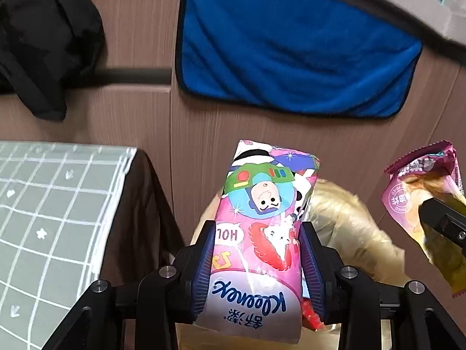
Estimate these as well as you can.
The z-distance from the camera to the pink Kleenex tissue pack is 3 inches.
